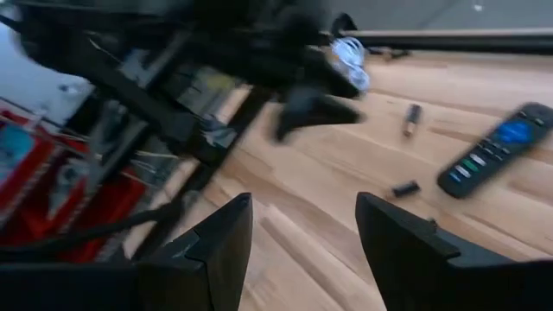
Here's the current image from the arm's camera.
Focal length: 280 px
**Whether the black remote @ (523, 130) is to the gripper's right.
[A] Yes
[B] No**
A

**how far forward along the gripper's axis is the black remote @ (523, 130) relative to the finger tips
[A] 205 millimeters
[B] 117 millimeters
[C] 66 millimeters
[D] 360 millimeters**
A

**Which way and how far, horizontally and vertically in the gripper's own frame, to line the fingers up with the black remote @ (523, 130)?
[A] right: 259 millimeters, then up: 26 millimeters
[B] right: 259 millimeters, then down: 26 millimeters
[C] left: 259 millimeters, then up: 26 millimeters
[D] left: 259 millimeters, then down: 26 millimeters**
B

